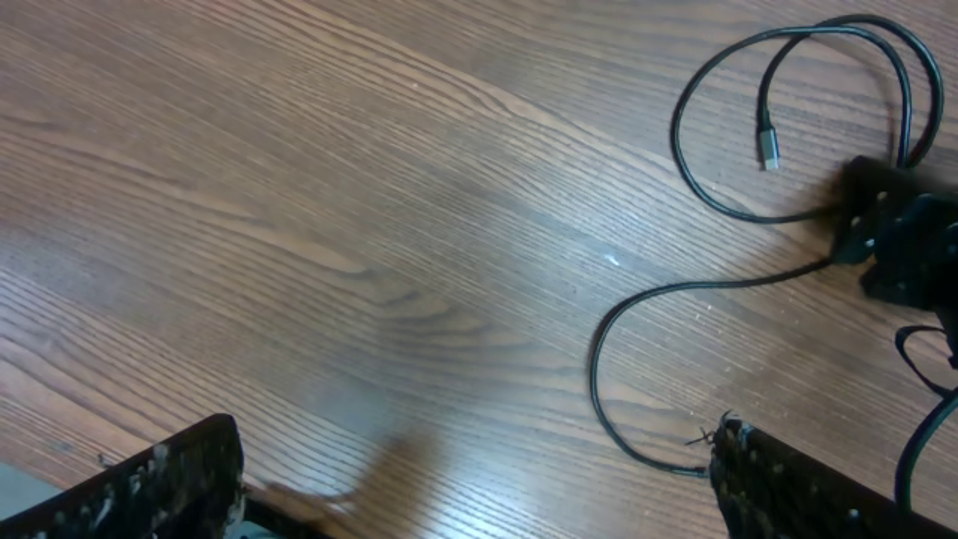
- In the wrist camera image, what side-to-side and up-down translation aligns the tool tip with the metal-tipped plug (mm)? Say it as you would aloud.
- Right: two hundred six millimetres; up: six millimetres
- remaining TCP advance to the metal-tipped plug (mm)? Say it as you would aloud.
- Two hundred eighty-three millimetres
